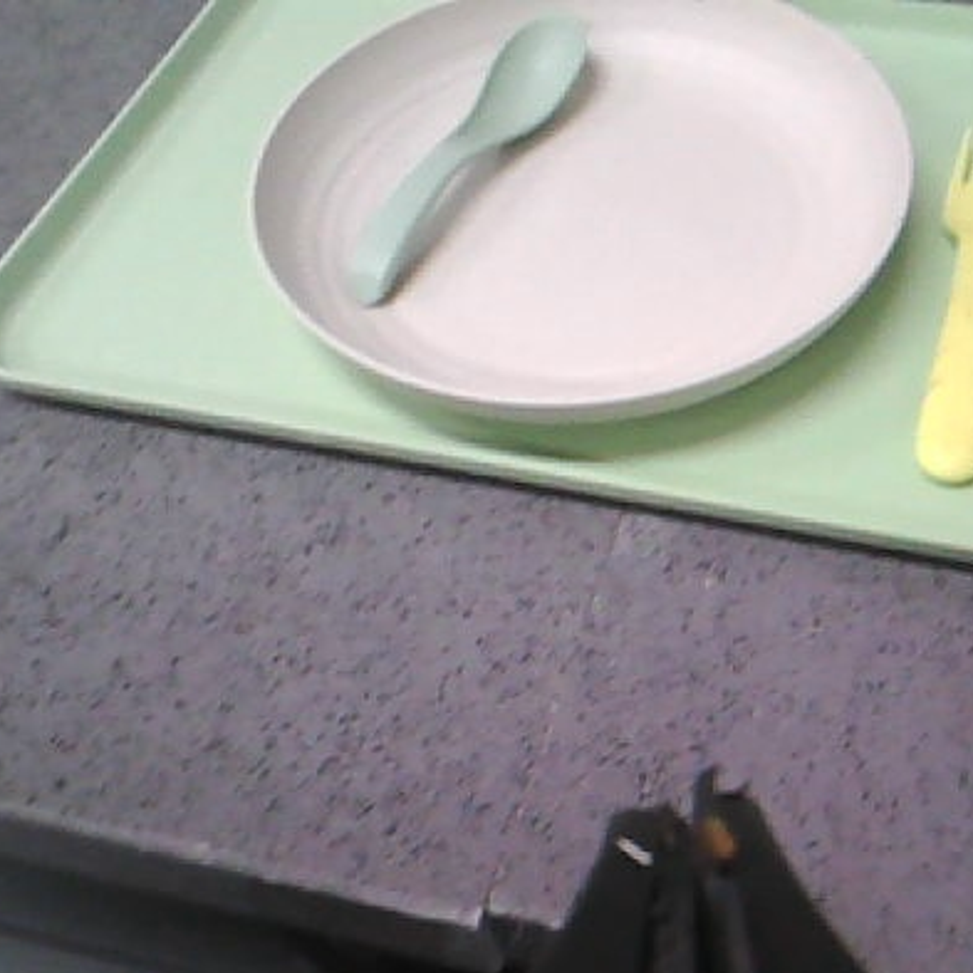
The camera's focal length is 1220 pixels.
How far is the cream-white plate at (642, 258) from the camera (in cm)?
40.5
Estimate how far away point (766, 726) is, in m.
0.33
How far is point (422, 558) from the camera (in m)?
0.36
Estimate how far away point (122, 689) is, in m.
0.34
